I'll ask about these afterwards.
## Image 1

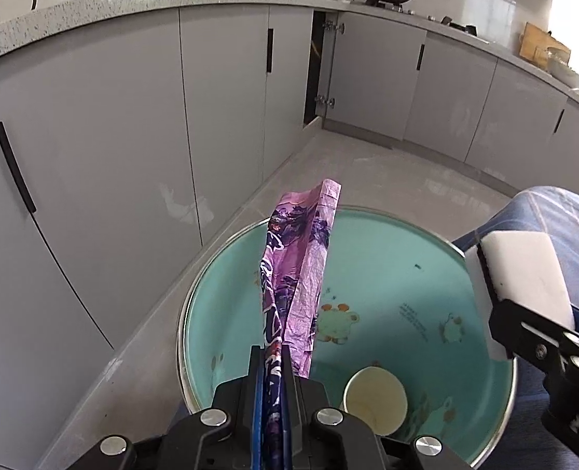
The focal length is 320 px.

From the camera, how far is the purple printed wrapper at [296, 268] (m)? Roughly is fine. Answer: 0.16 meters
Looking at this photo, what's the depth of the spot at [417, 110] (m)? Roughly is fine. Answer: 1.54 meters
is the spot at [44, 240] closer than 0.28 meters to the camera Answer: no
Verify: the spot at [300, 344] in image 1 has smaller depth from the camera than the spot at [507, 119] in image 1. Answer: yes
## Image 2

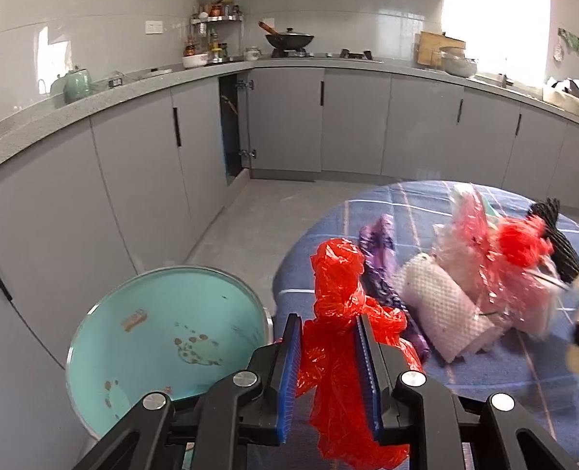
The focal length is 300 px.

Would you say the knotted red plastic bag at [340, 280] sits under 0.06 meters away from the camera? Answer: no
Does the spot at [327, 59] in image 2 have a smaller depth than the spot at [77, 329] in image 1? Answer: no
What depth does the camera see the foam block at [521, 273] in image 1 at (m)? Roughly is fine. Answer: 0.11 meters
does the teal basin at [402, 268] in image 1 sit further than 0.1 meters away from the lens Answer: yes
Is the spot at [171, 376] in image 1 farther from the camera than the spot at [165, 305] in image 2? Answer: yes
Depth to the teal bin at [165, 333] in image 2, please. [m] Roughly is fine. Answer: 0.37 meters
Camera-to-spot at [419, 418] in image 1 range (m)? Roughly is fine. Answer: 0.24 meters
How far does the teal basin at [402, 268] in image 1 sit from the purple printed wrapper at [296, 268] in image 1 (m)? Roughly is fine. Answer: 0.15 meters
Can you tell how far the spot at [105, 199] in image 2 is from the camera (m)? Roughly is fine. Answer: 0.69 meters
